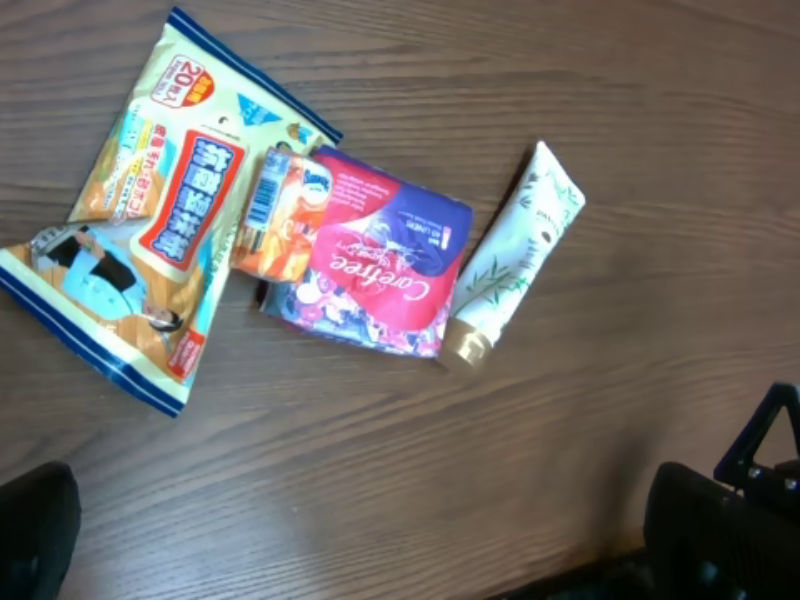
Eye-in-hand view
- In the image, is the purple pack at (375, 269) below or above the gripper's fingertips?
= above
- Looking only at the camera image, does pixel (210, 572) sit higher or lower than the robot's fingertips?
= lower
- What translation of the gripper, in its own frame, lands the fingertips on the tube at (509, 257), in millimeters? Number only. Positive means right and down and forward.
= 129, 91, 344
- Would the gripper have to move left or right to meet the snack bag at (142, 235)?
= left
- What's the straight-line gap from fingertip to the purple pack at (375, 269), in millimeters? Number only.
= 280
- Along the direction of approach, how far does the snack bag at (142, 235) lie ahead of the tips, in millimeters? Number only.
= 252
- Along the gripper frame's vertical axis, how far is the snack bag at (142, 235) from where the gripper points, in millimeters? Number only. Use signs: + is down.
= 40
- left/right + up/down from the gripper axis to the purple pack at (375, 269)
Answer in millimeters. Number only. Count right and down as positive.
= 16, 71
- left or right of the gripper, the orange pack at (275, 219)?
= left
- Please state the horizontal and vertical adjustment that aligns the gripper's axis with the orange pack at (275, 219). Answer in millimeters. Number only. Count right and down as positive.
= -43, 23
